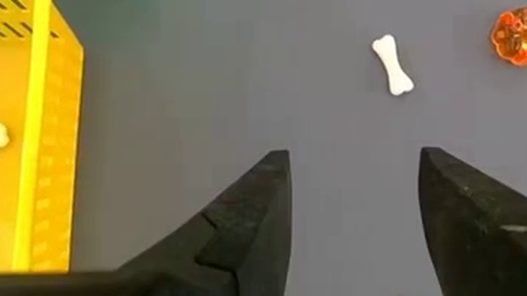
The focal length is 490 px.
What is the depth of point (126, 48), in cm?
20.8
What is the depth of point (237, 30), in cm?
20.9
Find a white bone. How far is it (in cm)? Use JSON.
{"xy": [392, 65], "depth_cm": 20.4}
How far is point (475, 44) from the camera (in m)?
0.209
